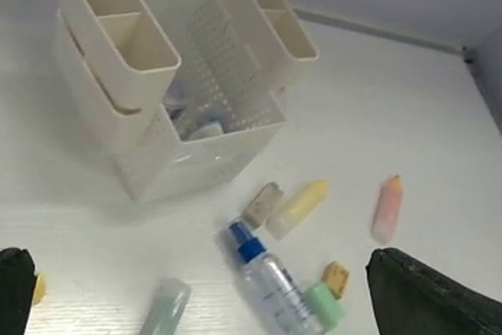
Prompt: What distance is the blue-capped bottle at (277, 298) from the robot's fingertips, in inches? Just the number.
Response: 14.6

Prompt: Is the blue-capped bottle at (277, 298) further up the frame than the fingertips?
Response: no

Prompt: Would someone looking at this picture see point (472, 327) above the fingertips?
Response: no

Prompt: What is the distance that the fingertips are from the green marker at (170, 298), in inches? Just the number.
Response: 13.0

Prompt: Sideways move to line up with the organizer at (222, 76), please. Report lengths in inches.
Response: right 0.3

